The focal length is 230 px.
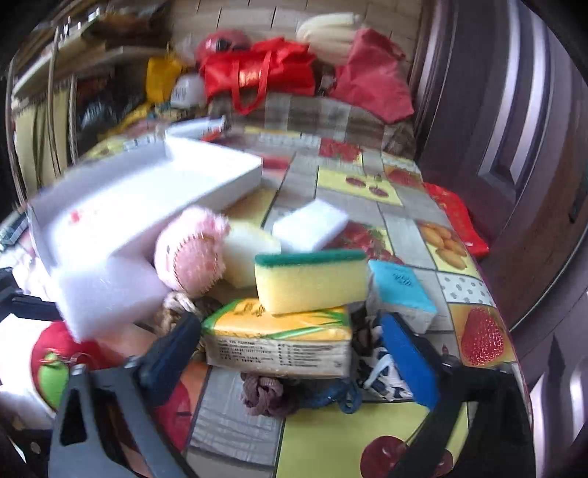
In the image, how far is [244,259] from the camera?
0.179 meters

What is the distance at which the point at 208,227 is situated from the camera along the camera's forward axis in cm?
13.9

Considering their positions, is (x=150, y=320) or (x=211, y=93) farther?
(x=211, y=93)

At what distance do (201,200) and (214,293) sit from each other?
0.095 m

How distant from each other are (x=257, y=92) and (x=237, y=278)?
26.02 inches

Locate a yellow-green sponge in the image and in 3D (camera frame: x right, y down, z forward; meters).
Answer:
[312,279], at (0.010, 0.015, 0.108)

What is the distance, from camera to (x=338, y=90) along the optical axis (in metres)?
0.606

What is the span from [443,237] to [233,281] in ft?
0.994

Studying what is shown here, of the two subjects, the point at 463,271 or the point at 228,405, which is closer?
the point at 228,405

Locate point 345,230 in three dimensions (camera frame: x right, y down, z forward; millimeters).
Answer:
(65, -22, 270)

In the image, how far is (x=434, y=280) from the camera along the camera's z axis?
22.0cm

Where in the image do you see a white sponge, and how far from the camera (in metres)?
(312, 224), 0.237 metres

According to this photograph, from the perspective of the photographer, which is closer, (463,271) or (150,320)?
(150,320)

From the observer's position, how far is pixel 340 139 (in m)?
0.649

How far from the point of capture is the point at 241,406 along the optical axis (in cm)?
11.4

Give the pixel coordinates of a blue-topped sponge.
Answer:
(401,293)

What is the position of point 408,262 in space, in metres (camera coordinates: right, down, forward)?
(0.136, 0.015, 0.238)

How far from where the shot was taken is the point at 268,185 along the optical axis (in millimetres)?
331

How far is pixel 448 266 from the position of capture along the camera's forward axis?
0.781ft

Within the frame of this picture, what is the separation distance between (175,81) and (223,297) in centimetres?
99.6

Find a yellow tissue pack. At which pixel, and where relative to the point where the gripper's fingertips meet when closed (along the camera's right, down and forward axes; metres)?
[279, 342], offset (-0.007, 0.004, -0.035)
